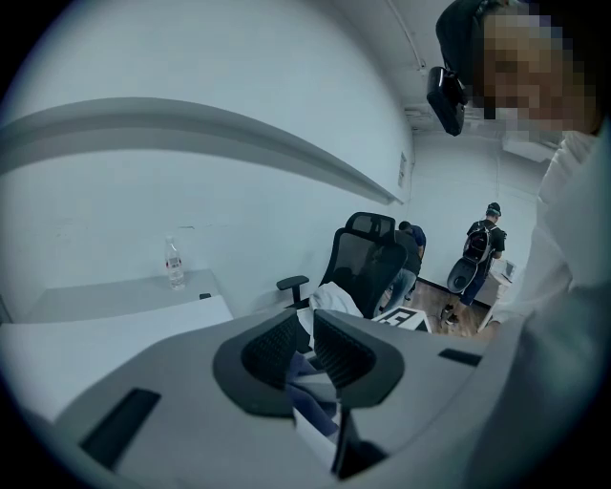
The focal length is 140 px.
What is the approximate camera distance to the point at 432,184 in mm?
2288

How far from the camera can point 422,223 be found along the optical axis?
2.523 metres

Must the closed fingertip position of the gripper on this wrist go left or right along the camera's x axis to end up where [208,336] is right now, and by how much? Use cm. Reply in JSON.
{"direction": "left", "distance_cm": 6.4}

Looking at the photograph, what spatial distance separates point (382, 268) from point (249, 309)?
0.922 metres

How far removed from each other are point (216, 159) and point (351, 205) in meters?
1.244

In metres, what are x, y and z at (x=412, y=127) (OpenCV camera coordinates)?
(2.294, -2.444, 2.156)

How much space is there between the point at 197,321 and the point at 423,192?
366.2cm

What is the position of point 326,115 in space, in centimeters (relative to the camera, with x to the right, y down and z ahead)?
(13.6, -79.3, 72.5)

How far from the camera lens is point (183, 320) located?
0.139 m

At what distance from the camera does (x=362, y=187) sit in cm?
147.7

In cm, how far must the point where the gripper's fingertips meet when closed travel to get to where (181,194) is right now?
73.0

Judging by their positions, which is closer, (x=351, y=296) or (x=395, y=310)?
(x=395, y=310)

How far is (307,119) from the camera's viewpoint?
0.652 meters

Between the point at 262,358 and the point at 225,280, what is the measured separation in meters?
0.831

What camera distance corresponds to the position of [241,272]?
2.687 feet

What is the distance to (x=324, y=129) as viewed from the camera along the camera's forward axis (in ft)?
2.447

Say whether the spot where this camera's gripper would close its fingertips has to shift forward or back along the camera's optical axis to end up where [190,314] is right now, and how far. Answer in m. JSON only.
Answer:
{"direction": "forward", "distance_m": 0.040}

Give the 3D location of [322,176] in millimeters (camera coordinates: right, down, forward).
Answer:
(129, -499, 1033)

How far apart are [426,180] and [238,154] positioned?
346.6 centimetres

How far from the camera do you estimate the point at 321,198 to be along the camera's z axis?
109.1cm

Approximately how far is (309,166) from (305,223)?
40.9 centimetres

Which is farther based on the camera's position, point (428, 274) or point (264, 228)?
point (428, 274)

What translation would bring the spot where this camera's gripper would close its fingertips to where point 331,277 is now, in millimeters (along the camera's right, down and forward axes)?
(192, 214, 949)

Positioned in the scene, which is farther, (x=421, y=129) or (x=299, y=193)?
(x=421, y=129)

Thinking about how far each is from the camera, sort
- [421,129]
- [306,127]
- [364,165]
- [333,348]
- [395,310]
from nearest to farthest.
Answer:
1. [333,348]
2. [395,310]
3. [306,127]
4. [364,165]
5. [421,129]

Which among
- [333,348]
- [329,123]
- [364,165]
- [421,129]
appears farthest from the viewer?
[421,129]

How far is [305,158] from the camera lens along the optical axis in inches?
34.92
